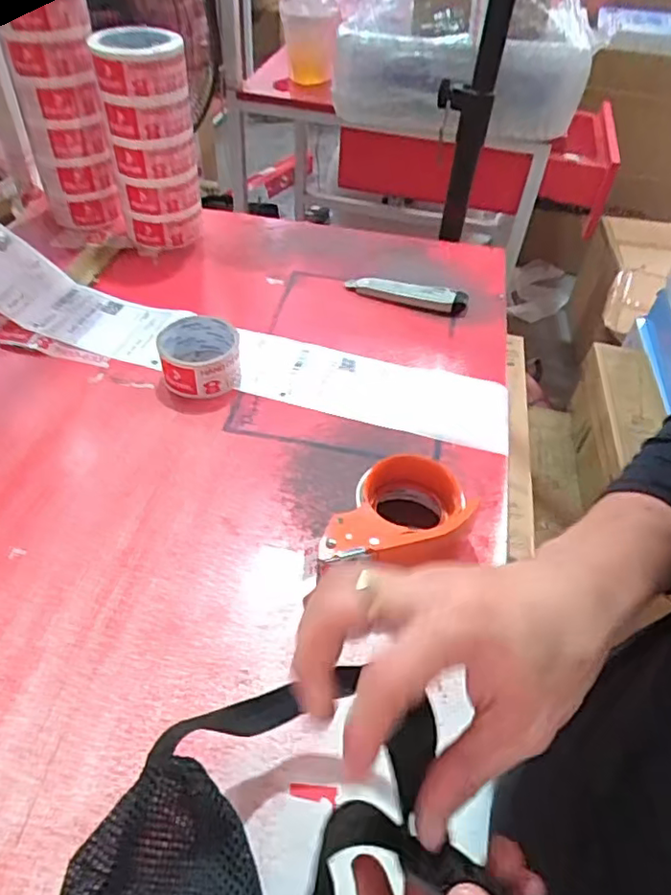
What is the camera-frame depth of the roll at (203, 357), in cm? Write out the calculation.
Opposite edges: (157, 351), (239, 351)
Physical size parallel to the image plane ≈ 8.9 cm
Size in pixels = 239 - 157 = 82 px
Focal length ≈ 600 px
Distance from the camera = focal length · physical size / size in pixels = 600 · 8.9 / 82 = 65.1 cm
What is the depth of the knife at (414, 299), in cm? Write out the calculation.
Opposite edges: (344, 285), (467, 305)
Physical size parallel to the image plane ≈ 16.0 cm
Size in pixels = √((467 - 344)² + (305 - 285)²) = 125 px
Distance from the camera = focal length · physical size / size in pixels = 600 · 16.0 / 125 = 76.8 cm
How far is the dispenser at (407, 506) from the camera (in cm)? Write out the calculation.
Opposite edges: (330, 517), (474, 517)
Physical size parallel to the image plane ≈ 12.2 cm
Size in pixels = 474 - 330 = 144 px
Distance from the camera = focal length · physical size / size in pixels = 600 · 12.2 / 144 = 50.8 cm
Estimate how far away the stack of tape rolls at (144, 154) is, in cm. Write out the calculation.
Opposite edges: (131, 26), (178, 248)
Physical size parallel to the image plane ≈ 28.7 cm
Size in pixels = √((178 - 131)² + (248 - 26)²) = 227 px
Distance from the camera = focal length · physical size / size in pixels = 600 · 28.7 / 227 = 75.9 cm
